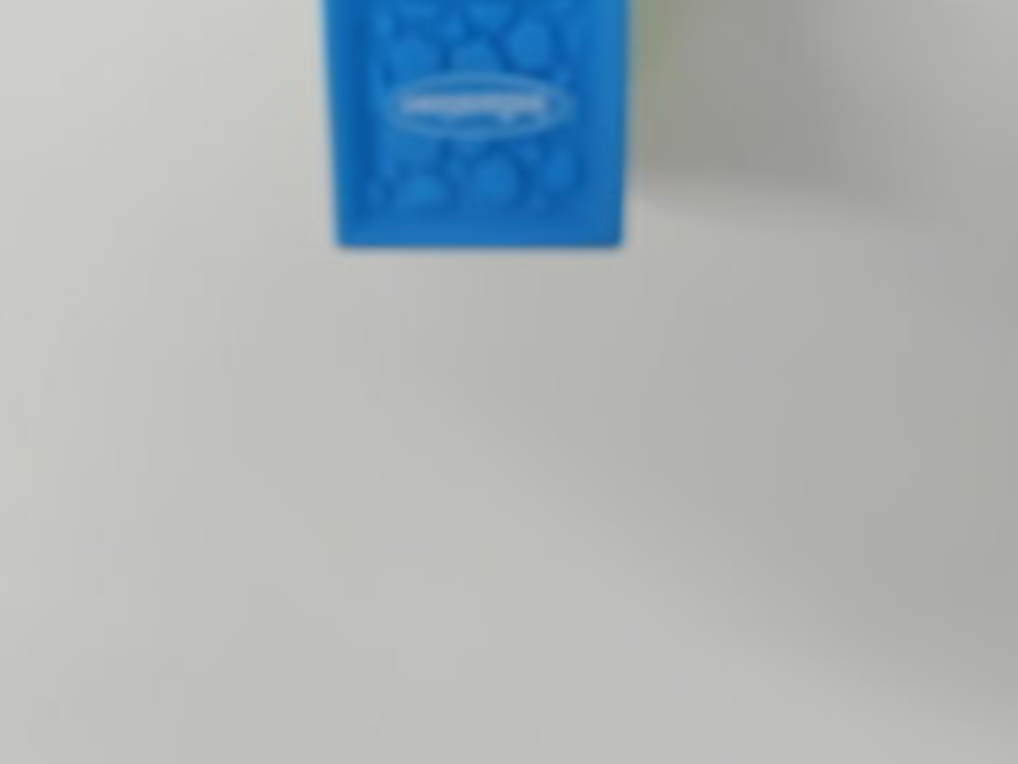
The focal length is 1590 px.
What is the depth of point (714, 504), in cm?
41.5
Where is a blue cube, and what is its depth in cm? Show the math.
Location: (476, 39)
Edges: (331, 86), (623, 86)
Apparent size = 623 - 331 = 292 px
True size ≈ 5.2 cm
Distance = focal length * true size / apparent size = 1590 * 5.2 / 292 = 28.3 cm
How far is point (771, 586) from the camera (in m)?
0.421
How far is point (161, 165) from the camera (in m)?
0.390
